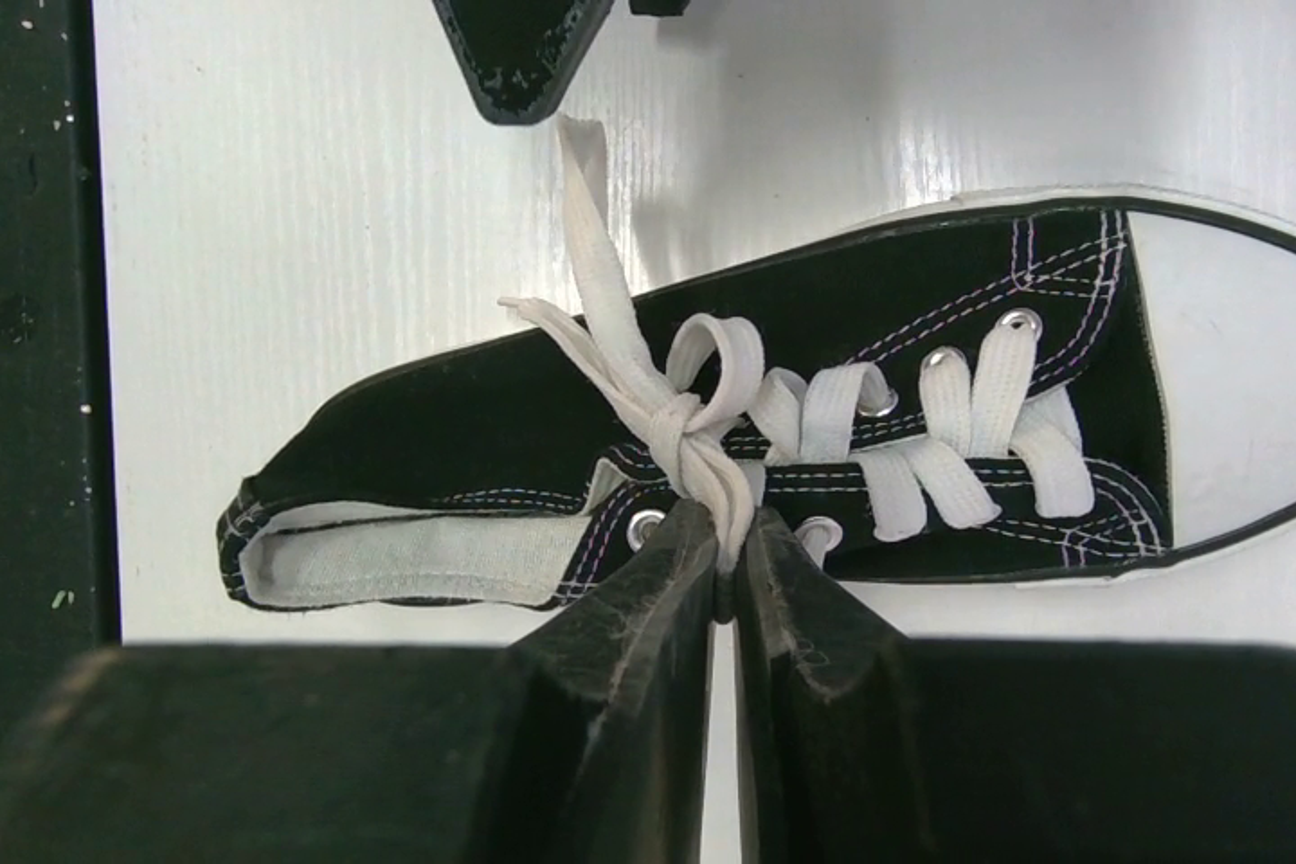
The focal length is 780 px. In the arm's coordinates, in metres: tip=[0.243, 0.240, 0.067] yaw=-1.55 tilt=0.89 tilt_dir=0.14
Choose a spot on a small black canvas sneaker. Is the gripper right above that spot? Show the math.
Small black canvas sneaker: pixel (1098, 386)
Going straight down, the gripper lands at: (722, 524)
Gap right in the picture ≈ 0.074 m
Gap up in the picture ≈ 0.027 m
Picture right, in the arm's axes = (cos(yaw), sin(yaw)) = (cos(-1.55), sin(-1.55)) = (0.021, -1.000)
Picture up, in the arm's axes = (-sin(yaw), cos(yaw)) = (1.000, 0.021)
Move = gap right · picture right + gap up · picture up = 0.074 · (0.021, -1.000) + 0.027 · (1.000, 0.021) = (0.029, -0.073) m
Target = tip + move = (0.243, 0.240) + (0.029, -0.073) = (0.272, 0.167) m
Length of the move = √(0.029² + (-0.073)²) = 0.079 m
Lined up (within 0.02 m)? 0.079 ≥ 0.02, so no
